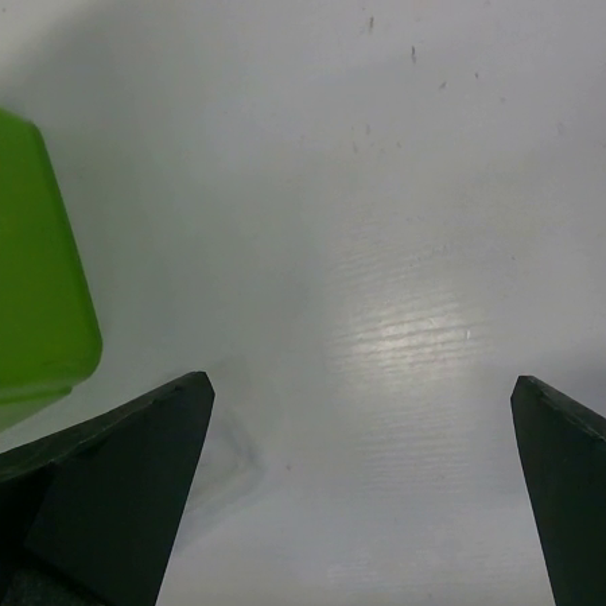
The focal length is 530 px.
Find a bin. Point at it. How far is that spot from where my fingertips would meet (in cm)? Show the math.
Where the fingertips would meet: pixel (358, 387), depth ≈ 14.9 cm
Bin: pixel (4, 270), depth ≈ 34.3 cm
Ahead = object depth - fingertip depth = 34.3 - 14.9 = 19.4 cm
Right of the fingertips ≈ -24.1 cm
Down from the fingertips ≈ -5.1 cm
Distance = sqrt(ahead^2 + right^2 + down^2) = sqrt(19.4^2 + (-24.1)^2 + (-5.1)^2) = 31.4 cm
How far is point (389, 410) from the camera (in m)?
0.313
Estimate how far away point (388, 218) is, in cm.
31.8
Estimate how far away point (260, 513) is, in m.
0.342
